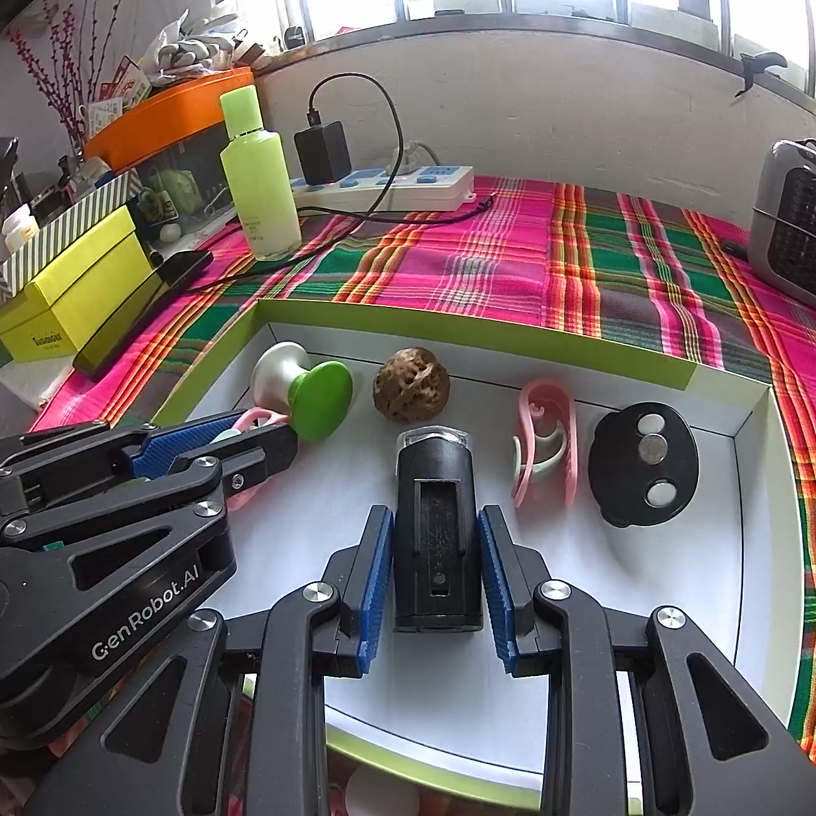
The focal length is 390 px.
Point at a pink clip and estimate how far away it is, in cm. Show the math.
Position in the image: (543, 400)
Opposite edges: (514, 443), (577, 443)
Span in the image = 577 - 514 = 63 px
Physical span ~ 2.2 cm
Depth = focal length * physical span / span in the image = 390 * 2.2 / 63 = 13.6 cm
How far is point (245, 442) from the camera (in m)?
0.123
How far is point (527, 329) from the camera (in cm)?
14.0
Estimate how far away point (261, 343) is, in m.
0.188
